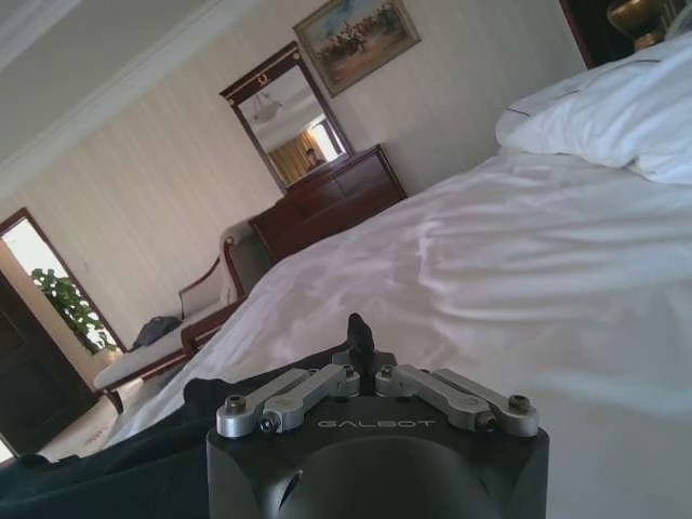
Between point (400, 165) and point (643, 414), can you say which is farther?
point (400, 165)

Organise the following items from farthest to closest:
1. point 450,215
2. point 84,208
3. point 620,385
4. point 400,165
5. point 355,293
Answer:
1. point 84,208
2. point 400,165
3. point 450,215
4. point 355,293
5. point 620,385

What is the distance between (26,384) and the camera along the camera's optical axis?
13.800 ft

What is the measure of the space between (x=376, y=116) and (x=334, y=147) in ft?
1.377

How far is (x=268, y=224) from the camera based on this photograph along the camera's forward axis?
330.1 cm

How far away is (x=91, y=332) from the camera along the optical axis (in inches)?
185.98

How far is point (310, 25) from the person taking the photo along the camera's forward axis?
3.277 m

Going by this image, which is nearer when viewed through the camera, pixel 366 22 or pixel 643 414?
pixel 643 414

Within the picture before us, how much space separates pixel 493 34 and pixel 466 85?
0.397m

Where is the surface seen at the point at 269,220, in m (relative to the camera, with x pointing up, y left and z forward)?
(0.335, 0.557, 3.288)

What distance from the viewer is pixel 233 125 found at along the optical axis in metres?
3.588

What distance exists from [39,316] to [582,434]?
5569mm

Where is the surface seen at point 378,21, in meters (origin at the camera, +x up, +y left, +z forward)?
(1.847, -0.284, 3.204)

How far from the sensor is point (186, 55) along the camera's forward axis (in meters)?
3.472

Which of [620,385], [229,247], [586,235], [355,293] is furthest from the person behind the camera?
[229,247]

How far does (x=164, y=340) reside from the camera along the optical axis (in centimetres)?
349.6

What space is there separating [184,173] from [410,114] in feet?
6.643

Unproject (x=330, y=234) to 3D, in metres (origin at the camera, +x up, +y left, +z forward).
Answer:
(0.223, 0.087, 3.253)

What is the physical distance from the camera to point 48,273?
4.409m

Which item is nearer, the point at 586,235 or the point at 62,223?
the point at 586,235

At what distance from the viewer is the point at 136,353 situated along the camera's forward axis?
11.719 feet

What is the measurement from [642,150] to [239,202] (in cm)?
349.1

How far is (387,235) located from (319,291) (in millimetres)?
256
